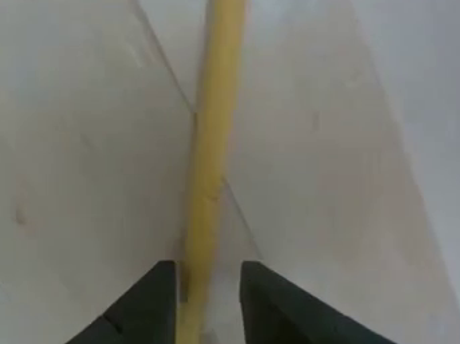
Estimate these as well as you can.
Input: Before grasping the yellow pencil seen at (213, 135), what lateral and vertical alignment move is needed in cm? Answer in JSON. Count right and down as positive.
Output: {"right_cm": 0.1, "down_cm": -3.5}
